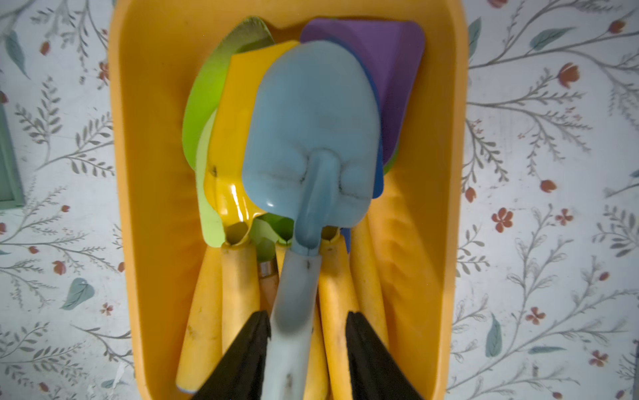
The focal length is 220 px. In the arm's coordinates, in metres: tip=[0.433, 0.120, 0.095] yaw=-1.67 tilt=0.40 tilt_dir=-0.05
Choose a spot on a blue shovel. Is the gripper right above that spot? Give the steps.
Blue shovel: pixel (312, 124)
Going straight down, the gripper lands at: (311, 323)
Gap right in the picture ≈ -0.001 m
Gap up in the picture ≈ 0.081 m
Picture right, in the arm's axes = (cos(yaw), sin(yaw)) = (cos(-1.67), sin(-1.67)) = (-0.099, -0.995)
Picture up, in the arm's axes = (-sin(yaw), cos(yaw)) = (0.995, -0.099)
Move = gap right * picture right + gap up * picture up = -0.001 * (-0.099, -0.995) + 0.081 * (0.995, -0.099) = (0.081, -0.007) m
Target = tip + move = (0.433, 0.120) + (0.081, -0.007) = (0.514, 0.113) m
Distance to move = sqrt(0.081^2 + (-0.007)^2) = 0.081 m
Lined up (within 0.02 m)? 0.081 >= 0.02, so no
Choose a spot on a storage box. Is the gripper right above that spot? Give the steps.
Storage box: pixel (148, 145)
Going straight down, the gripper lands at: (311, 323)
Gap right in the picture ≈ -0.091 m
Gap up in the picture ≈ 0.073 m
Picture right, in the arm's axes = (cos(yaw), sin(yaw)) = (cos(-1.67), sin(-1.67)) = (-0.099, -0.995)
Picture up, in the arm's axes = (-sin(yaw), cos(yaw)) = (0.995, -0.099)
Move = gap right * picture right + gap up * picture up = -0.091 * (-0.099, -0.995) + 0.073 * (0.995, -0.099) = (0.082, 0.083) m
Target = tip + move = (0.433, 0.120) + (0.082, 0.083) = (0.515, 0.203) m
Distance to move = sqrt(0.082^2 + 0.083^2) = 0.117 m
Lined up (within 0.02 m)? 0.117 >= 0.02, so no
